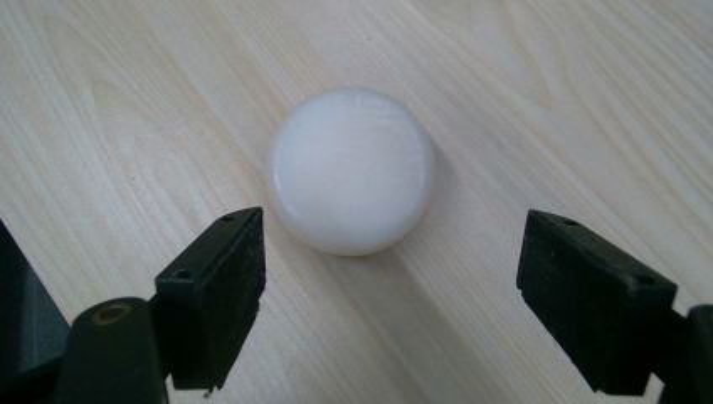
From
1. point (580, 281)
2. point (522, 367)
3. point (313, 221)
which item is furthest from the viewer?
point (522, 367)

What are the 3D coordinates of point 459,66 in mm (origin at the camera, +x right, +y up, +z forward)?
(51, 66, 179)

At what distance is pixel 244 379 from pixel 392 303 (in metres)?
0.072

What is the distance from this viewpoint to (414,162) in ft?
0.450

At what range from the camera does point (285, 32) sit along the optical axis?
0.181m

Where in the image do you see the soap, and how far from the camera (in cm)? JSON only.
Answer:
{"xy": [352, 169], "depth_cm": 13.6}

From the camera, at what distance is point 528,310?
0.164 m

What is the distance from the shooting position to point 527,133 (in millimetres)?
175

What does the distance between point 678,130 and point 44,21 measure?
12.46 inches

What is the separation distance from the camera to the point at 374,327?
0.162 metres

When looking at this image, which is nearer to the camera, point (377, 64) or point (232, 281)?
point (232, 281)

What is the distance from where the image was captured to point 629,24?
0.184 meters

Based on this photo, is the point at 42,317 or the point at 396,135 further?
the point at 42,317

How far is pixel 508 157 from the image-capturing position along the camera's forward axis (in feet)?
0.569

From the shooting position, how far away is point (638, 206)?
0.563 feet

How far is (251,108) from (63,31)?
10.3 centimetres

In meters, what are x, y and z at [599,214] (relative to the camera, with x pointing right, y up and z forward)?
(0.114, -0.006, 0.171)

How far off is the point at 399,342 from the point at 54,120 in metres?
0.192
